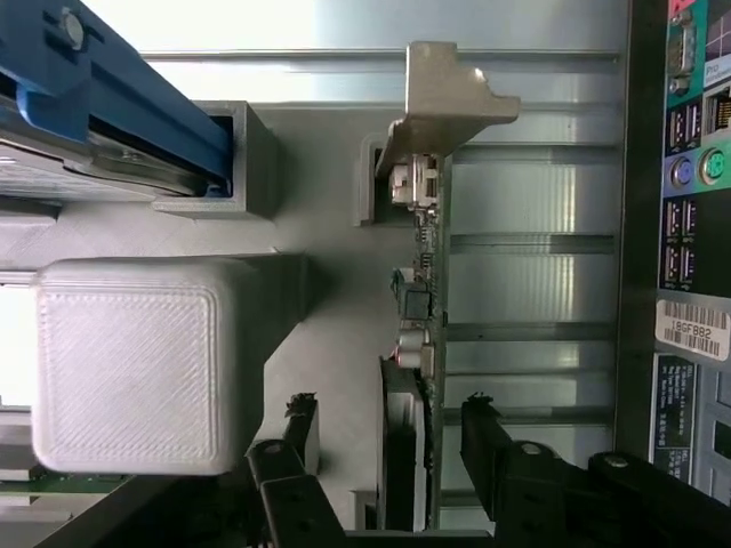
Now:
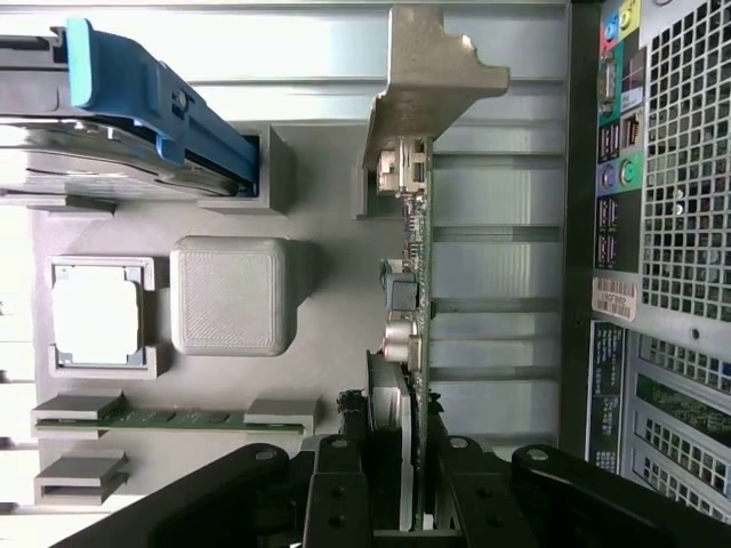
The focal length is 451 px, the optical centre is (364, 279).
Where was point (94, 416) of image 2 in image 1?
[25, 476]
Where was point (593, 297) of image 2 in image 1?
[657, 324]
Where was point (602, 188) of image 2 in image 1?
[671, 188]
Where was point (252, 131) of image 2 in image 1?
[225, 112]
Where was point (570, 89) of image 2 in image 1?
[629, 64]
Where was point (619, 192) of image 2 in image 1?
[698, 192]
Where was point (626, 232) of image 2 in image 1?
[710, 243]
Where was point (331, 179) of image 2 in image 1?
[328, 176]
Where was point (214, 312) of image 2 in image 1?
[104, 399]
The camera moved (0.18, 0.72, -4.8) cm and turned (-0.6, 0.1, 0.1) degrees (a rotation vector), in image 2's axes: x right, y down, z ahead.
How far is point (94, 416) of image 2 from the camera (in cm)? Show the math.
In image 1: (25, 476)
Lens distortion: small
With the camera's turn undone = (25, 476) rotated by (0.6, -0.1, -0.1) degrees = (26, 471)
Disparity in x = 26 − 94 = -68 px
Pixels from centre = 26 − 364 = -338 px
Depth = (focal length × move right − pixels from centre × move ahead) / disparity = (451 × 0.18 − (-338) × (-4.8)) / (-68) = (81.18 − 1622.4) / (-68) = -1541.22 / (-68) = 22.7 cm
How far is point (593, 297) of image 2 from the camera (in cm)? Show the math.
In image 1: (657, 324)
Lens distortion: small
With the camera's turn undone = (657, 324) rotated by (0.6, -0.1, -0.1) degrees = (656, 319)
Disparity in x = 656 − 593 = 63 px
Pixels from centre = 656 − 364 = 292 px
Depth = (focal length × move right − pixels from centre × move ahead) / disparity = (451 × 0.18 − 292 × (-4.8)) / 63 = (81.18 − (-1401.6)) / 63 = 1482.78 / 63 = 23.5 cm
